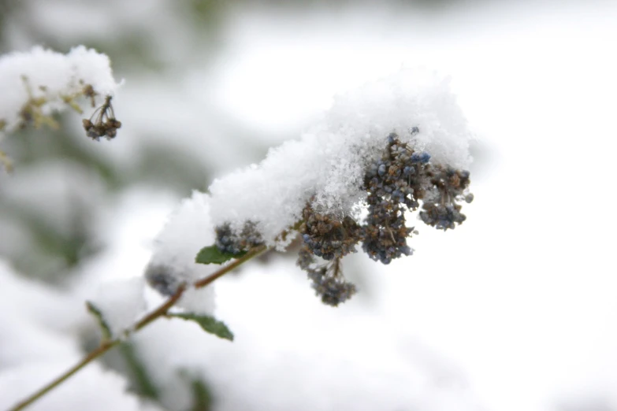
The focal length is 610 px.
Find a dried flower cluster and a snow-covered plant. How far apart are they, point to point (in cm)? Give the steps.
Dried flower cluster: at (377, 226), depth ≈ 15.8 cm
Snow-covered plant: at (303, 203), depth ≈ 16.8 cm
Difference across the image ≈ 2.0 cm
Depth difference = 16.8 - 15.8 = 1.0 cm
Distance = √(difference across the image² + depth difference²) = √(2.0² + 1.0²) = 2.2 cm
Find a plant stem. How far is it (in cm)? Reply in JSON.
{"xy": [135, 328], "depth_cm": 18.4}
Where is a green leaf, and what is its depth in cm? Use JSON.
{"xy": [208, 324], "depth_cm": 18.1}
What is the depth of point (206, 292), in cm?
19.5
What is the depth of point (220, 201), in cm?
18.0
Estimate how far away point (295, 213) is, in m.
0.169
